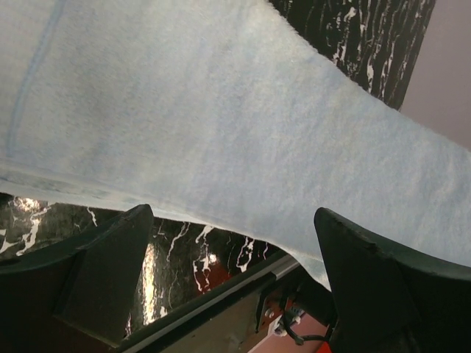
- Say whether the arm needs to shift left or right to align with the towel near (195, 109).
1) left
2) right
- 1) left
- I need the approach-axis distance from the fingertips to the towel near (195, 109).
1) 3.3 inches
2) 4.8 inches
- 1) 3.3 inches
